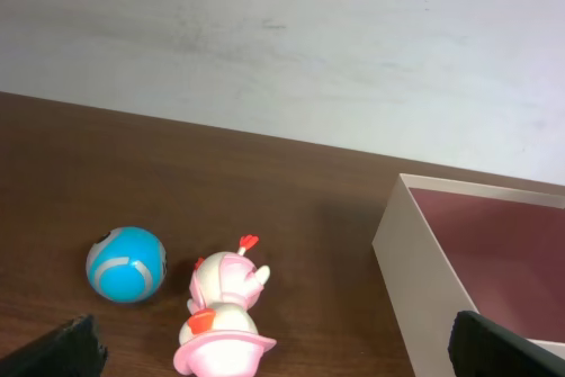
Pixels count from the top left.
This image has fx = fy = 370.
If the items were numbered upward starting from the bottom of the picture, which of the blue ball toy located at (127, 254) or the pink-and-white toy located at (223, 348) gets the larger number?
Options: the blue ball toy | the pink-and-white toy
the blue ball toy
If the image is rotated 180 degrees, which side of the pink-and-white toy located at (223, 348) does the blue ball toy located at (127, 254) end up on: right or left?
Options: left | right
right
If the image is covered over from the top downward, is the pink-and-white toy located at (223, 348) hidden before the blue ball toy located at (127, 254)?
Options: no | yes
no
Swinging the camera left or right: which one points it more away from the blue ball toy located at (127, 254)?
Options: right | left
right
